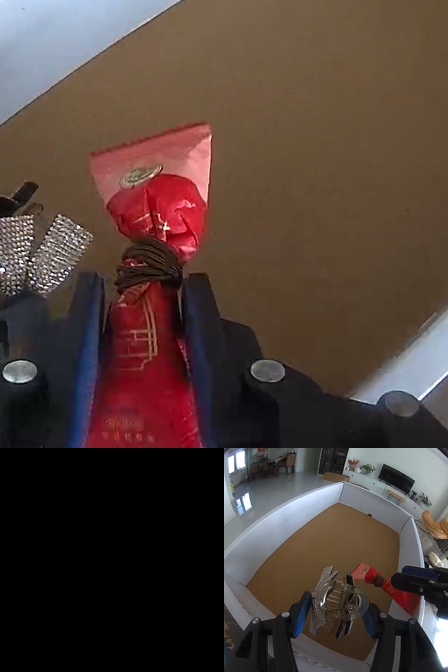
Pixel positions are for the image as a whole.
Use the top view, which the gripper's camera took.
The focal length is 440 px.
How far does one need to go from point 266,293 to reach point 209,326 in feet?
0.401

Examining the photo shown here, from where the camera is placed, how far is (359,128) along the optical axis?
9.75 inches

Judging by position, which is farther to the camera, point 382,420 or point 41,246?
point 41,246

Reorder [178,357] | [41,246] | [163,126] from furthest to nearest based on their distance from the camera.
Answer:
[163,126]
[41,246]
[178,357]

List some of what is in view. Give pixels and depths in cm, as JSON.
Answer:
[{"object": "red packet", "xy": [149, 371], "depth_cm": 10.4}]

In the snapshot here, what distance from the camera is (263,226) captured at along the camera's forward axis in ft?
0.777

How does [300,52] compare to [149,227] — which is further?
[300,52]

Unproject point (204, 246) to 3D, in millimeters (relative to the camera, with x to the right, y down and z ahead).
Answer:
(-10, 12, 237)

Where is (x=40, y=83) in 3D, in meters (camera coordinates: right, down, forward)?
(-0.129, -0.099, 0.284)

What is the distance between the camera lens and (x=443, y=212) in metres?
0.222

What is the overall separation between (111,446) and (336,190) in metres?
0.183

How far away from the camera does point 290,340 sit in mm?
211

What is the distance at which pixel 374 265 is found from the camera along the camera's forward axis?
21.9 cm

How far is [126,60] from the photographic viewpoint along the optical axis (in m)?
0.294

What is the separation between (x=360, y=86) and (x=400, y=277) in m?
0.118

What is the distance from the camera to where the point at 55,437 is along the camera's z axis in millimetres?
71

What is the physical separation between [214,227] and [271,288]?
0.149ft

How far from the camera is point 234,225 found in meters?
0.239
